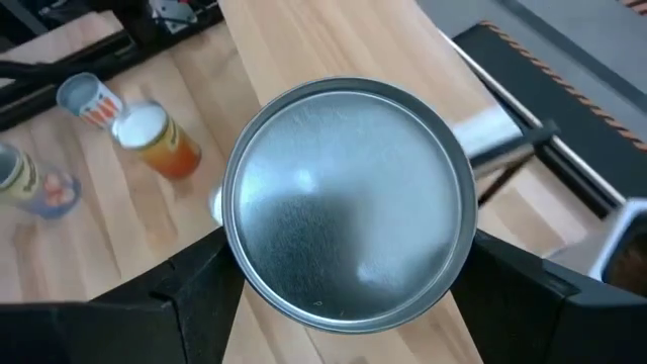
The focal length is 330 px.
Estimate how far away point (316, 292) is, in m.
0.088
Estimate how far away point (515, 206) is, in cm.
39.4
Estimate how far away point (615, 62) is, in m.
1.403
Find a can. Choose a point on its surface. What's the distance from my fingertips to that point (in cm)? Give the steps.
Where the fingertips would meet: at (352, 238), depth ~ 10.9 cm
Can: at (147, 132), depth ~ 38.3 cm
Ahead = object depth - fingertip depth = 38.3 - 10.9 = 27.4 cm
Right of the fingertips ~ -21.4 cm
Down from the fingertips ~ -7.6 cm
Distance = sqrt(ahead**2 + right**2 + down**2) = sqrt(27.4**2 + (-21.4)**2 + (-7.6)**2) = 35.6 cm
